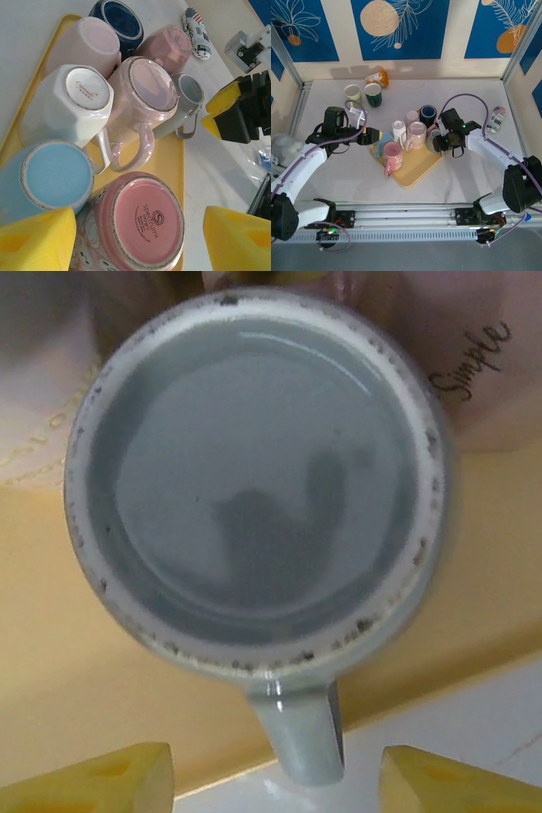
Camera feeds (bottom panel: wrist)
offset from gripper axis to the grey mug near <260, 479> - Left: 0.3 centimeters, up: 5.3 centimeters.
